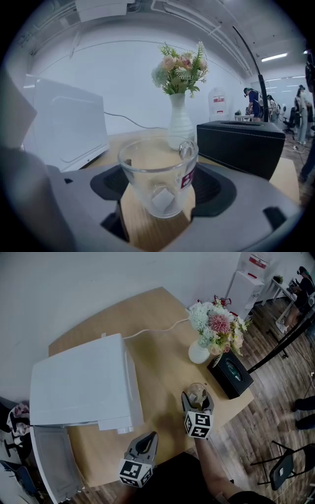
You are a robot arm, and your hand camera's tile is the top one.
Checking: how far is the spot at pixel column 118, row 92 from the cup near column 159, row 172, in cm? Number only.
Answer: 97.5
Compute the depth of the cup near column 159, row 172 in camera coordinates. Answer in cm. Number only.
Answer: 5.1
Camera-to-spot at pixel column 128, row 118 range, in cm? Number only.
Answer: 84.0
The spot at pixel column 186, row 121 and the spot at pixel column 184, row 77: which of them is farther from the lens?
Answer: spot at pixel column 186, row 121
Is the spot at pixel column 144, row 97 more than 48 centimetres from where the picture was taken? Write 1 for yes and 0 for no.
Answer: 1
